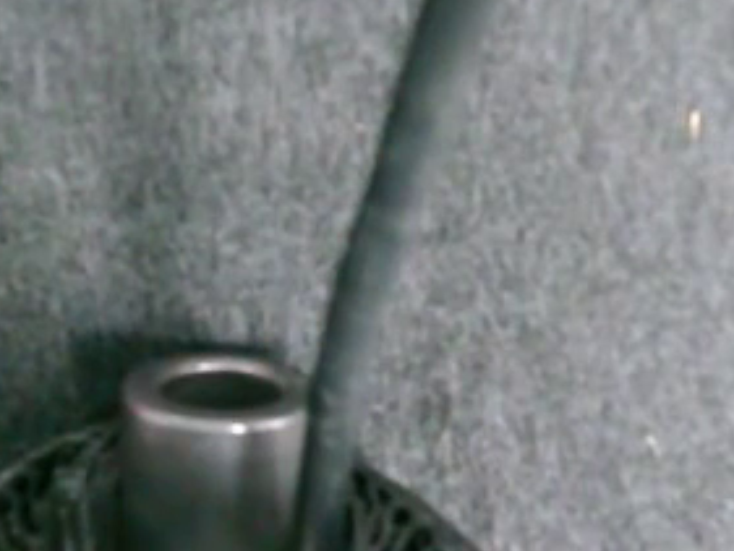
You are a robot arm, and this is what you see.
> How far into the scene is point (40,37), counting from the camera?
Roughly 11.1 cm.
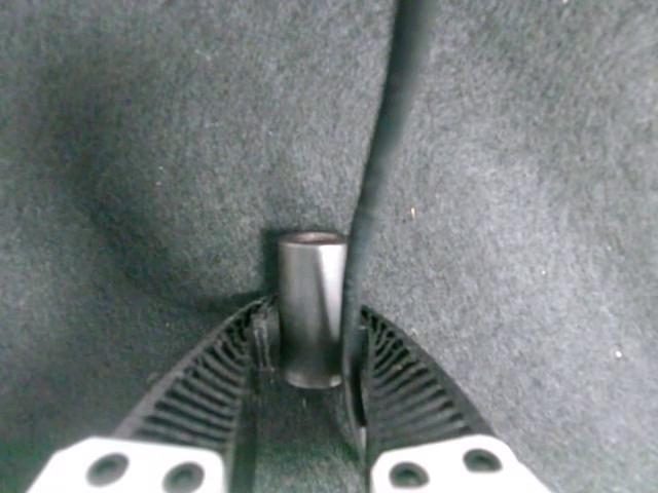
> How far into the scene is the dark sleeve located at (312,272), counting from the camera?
Roughly 12.0 cm.
